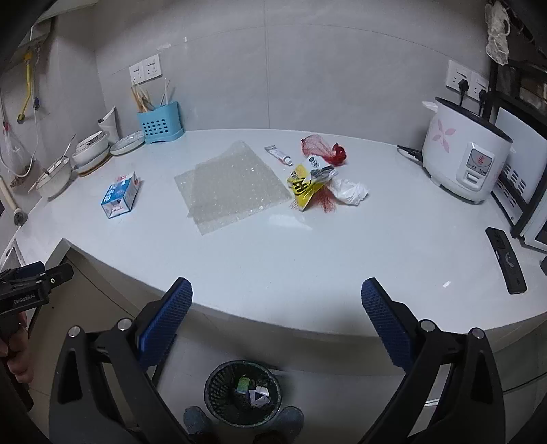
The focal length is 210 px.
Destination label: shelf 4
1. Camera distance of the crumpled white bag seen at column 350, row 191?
About 33.1 cm
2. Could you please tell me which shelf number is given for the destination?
The destination is shelf 4.
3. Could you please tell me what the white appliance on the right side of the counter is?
It appears to be an electric rice cooker.
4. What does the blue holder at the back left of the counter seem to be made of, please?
It seems to be made of plastic.
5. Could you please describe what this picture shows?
A wide-angle view shows a white kitchen counter with dishes, a small box, a translucent sheet, some crumpled packaging and a white cooker on it, with black and blue gripper fingers in front and a round bin on the floor below.
